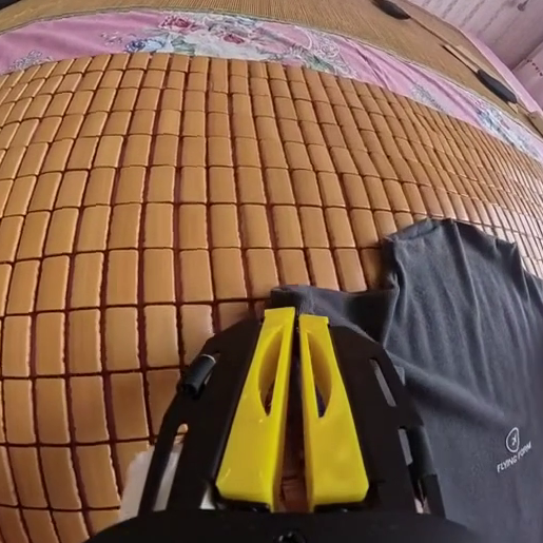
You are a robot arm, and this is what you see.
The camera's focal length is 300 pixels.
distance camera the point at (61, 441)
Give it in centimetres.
approx. 12.6 centimetres
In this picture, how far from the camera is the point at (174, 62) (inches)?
approx. 11.5 inches
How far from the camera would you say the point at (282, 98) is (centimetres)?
approx. 30.1 centimetres
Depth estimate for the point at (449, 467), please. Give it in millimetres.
approx. 169 millimetres
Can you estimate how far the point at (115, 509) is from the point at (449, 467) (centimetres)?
approx. 23.5 centimetres
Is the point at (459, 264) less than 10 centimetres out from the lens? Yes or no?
no
